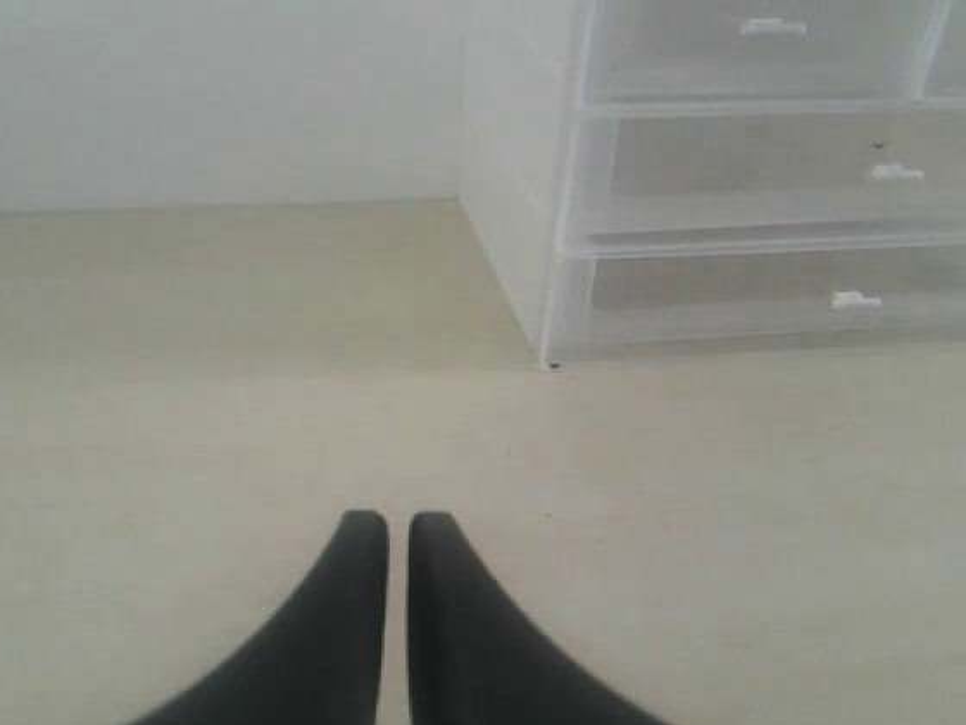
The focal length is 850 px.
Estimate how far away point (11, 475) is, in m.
0.412
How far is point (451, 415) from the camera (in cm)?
45.8
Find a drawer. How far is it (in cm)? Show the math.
Pixel: (658, 50)
Edge pixels: (590, 51), (920, 51)
Apparent span = 920 - 590 = 330 px
True span ≈ 16.6 cm
Distance from the camera = focal length * true span / apparent span = 850 * 16.6 / 330 = 42.8 cm
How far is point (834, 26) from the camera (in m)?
0.410
